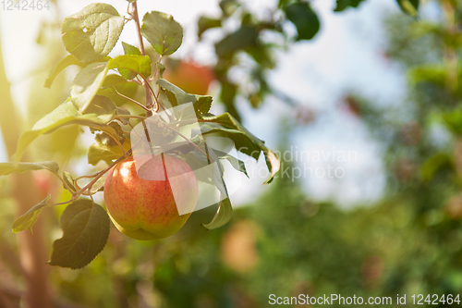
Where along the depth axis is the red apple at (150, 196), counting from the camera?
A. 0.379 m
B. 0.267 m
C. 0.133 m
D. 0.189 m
A.
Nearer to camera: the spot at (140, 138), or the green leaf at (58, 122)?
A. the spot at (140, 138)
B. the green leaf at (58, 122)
B.
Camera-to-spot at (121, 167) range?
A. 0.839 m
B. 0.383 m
B.
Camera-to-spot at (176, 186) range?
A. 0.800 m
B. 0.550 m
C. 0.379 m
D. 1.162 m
C.
